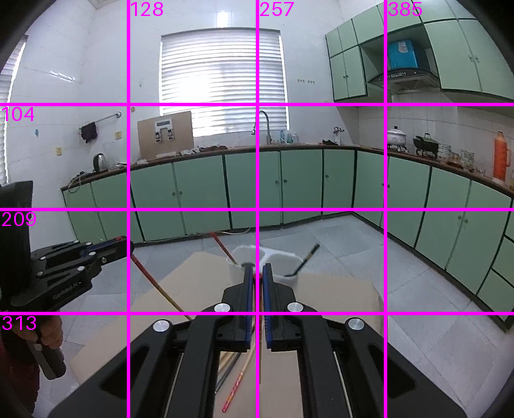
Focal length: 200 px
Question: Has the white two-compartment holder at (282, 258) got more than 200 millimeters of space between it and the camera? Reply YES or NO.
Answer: YES

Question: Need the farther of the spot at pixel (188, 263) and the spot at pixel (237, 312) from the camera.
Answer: the spot at pixel (188, 263)

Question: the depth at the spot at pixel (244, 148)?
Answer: 1576 millimeters

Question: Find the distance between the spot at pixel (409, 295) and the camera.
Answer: 902 millimeters

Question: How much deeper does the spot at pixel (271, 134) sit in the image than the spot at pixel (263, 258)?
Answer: 1712 millimeters

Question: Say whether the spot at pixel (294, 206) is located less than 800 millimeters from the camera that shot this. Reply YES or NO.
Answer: NO

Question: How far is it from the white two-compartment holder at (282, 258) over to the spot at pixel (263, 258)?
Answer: 42 millimeters

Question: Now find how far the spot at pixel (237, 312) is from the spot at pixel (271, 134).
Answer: 2267 millimeters

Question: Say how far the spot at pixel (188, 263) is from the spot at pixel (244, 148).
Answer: 1231 millimeters

